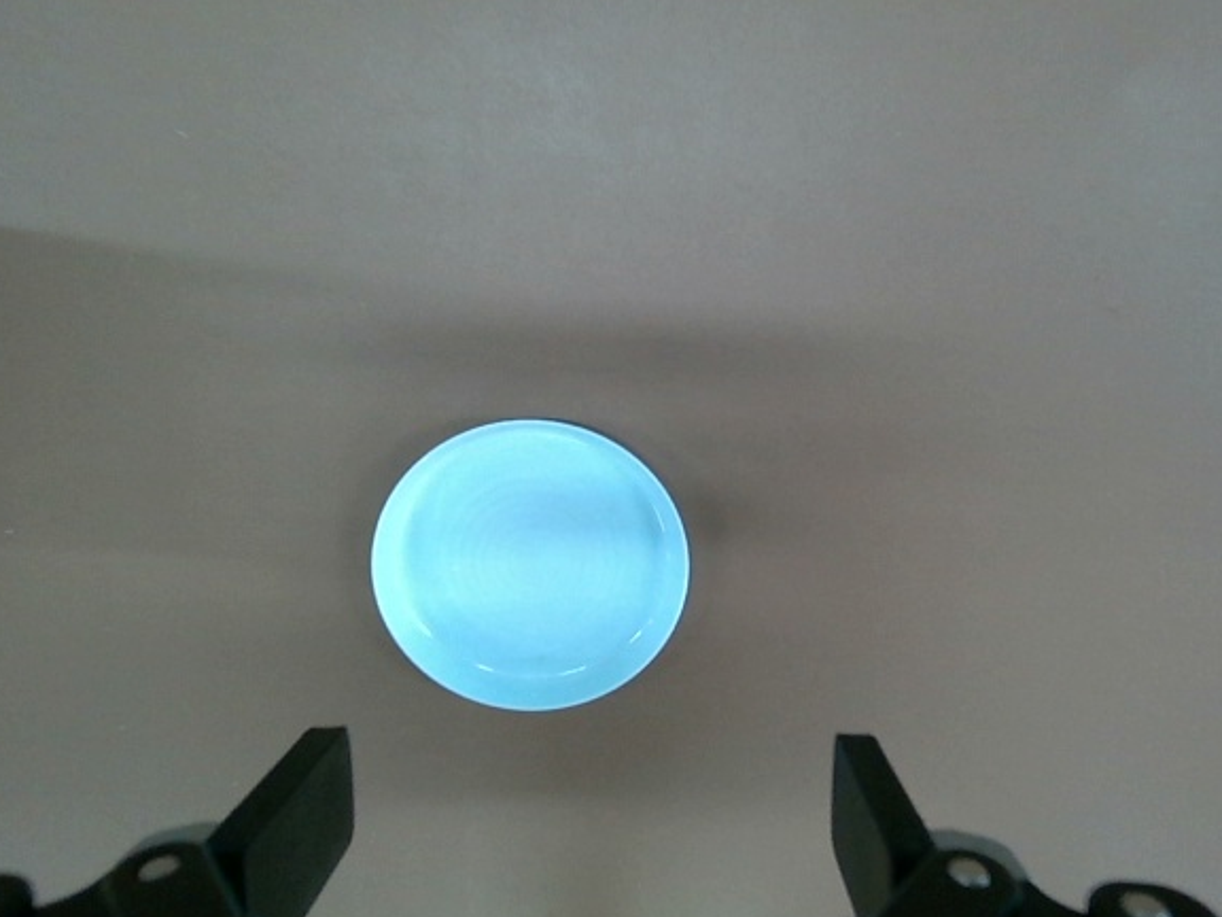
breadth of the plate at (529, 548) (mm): 187
